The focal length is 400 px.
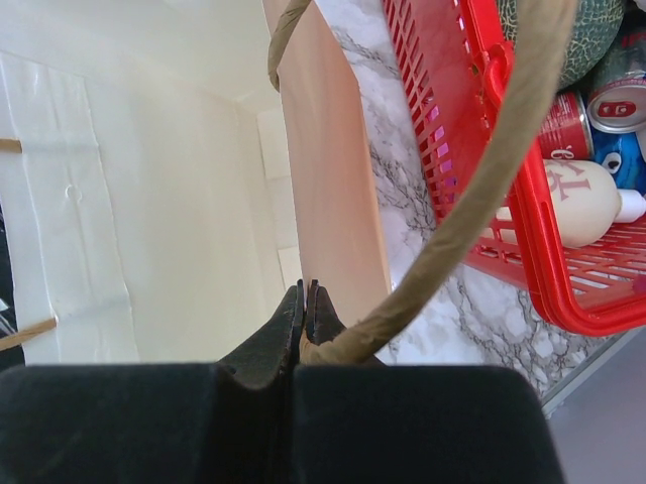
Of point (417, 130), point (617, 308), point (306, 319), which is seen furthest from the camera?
point (417, 130)

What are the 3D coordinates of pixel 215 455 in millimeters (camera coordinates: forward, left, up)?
(38, 11, -21)

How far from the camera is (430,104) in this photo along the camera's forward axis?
0.349 meters

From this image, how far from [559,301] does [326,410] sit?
0.210m

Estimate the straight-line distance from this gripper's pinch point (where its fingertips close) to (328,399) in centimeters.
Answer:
11.7

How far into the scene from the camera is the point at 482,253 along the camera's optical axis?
318 mm

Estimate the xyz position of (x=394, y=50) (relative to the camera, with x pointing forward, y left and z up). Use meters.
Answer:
(0.443, -0.077, 0.217)

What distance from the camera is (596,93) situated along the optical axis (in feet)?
1.062

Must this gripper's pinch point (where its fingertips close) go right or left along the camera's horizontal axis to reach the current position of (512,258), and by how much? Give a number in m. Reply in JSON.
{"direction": "right", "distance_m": 0.133}

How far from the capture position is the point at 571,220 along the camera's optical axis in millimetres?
324

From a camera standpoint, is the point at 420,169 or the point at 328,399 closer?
the point at 328,399

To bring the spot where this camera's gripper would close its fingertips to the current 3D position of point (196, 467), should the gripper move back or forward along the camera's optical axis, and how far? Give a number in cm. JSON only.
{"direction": "back", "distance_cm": 11.6}

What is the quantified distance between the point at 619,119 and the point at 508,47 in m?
0.208

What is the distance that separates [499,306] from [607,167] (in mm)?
178

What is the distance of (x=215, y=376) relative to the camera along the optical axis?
1.48 inches

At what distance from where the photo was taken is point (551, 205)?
0.202 metres

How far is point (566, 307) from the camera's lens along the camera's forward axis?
0.203 metres

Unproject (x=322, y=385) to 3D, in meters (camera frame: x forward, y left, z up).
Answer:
(0.033, 0.000, -0.012)

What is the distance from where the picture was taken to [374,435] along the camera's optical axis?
3.0 centimetres

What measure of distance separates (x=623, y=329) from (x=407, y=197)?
26.7cm

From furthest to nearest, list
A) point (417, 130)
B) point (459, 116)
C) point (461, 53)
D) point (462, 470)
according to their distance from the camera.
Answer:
point (417, 130), point (459, 116), point (461, 53), point (462, 470)

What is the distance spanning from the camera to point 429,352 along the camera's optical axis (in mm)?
444

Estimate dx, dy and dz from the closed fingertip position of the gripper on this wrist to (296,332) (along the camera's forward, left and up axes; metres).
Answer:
(-0.049, 0.001, -0.003)

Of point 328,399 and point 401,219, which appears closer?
point 328,399

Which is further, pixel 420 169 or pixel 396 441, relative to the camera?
pixel 420 169

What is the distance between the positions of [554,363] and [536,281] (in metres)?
0.308

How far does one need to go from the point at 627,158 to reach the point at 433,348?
261mm
